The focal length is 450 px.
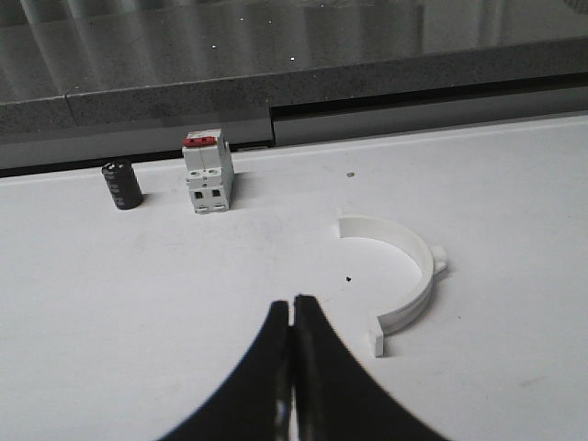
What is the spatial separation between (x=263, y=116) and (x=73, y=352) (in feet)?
1.106

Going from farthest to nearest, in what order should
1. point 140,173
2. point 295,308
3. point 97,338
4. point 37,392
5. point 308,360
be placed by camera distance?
point 140,173
point 97,338
point 37,392
point 295,308
point 308,360

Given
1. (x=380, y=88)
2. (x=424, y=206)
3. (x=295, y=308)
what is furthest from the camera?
(x=380, y=88)

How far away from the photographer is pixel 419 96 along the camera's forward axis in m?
0.558

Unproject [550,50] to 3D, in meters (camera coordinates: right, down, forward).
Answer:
(0.282, -0.174, 0.496)

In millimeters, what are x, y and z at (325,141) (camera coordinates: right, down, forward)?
(44, -88, 580)

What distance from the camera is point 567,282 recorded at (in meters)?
0.331

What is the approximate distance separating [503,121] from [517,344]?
1.164ft

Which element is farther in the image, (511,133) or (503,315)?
(511,133)

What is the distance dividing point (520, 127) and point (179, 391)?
481 mm

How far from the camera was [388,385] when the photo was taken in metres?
0.278

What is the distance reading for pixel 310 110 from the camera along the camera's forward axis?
56.7cm

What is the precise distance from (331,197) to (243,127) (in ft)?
0.550

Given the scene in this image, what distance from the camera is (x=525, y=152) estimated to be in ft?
1.623

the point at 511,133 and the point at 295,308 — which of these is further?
the point at 511,133

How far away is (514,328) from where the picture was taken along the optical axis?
30.3cm

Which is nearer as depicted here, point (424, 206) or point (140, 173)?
point (424, 206)

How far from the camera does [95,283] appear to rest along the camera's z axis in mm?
391

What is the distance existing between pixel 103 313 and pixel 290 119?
318 millimetres

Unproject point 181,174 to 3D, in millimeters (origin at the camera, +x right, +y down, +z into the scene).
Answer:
(-132, -43, 546)

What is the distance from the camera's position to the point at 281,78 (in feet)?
1.679

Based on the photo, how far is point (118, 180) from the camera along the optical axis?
46.7 centimetres

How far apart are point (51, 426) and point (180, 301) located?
0.116m
